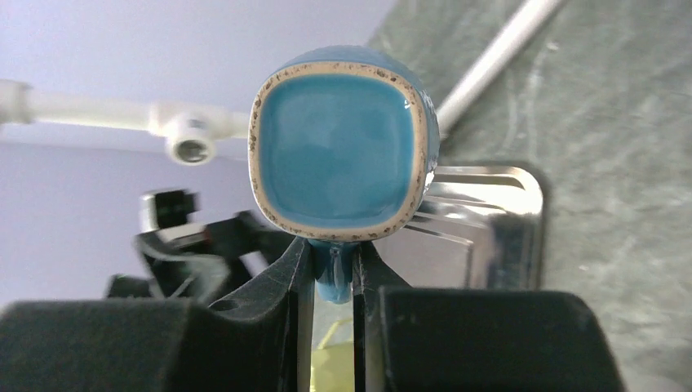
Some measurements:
Distance of the surface at <541, 242> from the lens?
a: 33.1 centimeters
b: 17.0 centimeters
a
Estimate the camera's range to the surface at <439, 71>.
a: 75.2 centimeters
b: 121.4 centimeters
c: 46.6 centimeters
d: 196.0 centimeters
c
Which has the larger distance to the camera, the surface at <663, 118> or the surface at <109, 77>?
a: the surface at <109, 77>
b: the surface at <663, 118>
a
Measure the straight-line distance from the surface at <201, 144> to the surface at <361, 123>.
a: 25.5 centimeters
b: 123.7 centimeters
c: 73.1 centimeters
d: 43.2 centimeters
a
